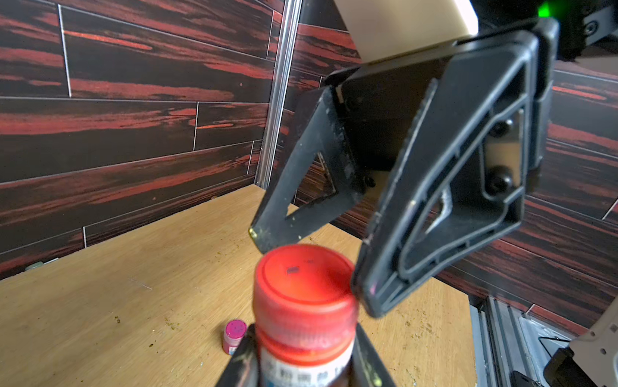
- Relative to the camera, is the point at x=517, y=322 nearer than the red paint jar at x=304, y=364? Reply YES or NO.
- NO
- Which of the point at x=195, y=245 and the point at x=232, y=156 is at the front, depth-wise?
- the point at x=195, y=245
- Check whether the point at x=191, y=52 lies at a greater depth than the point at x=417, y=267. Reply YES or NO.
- YES
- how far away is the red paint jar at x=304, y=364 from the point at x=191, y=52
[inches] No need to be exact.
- 23 inches or so.
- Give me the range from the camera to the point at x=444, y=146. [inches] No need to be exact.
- The point at x=444, y=146 sits about 3 inches away.
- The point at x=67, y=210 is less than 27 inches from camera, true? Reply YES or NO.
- YES
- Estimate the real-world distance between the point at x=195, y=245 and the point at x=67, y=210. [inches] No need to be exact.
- Approximately 9 inches.
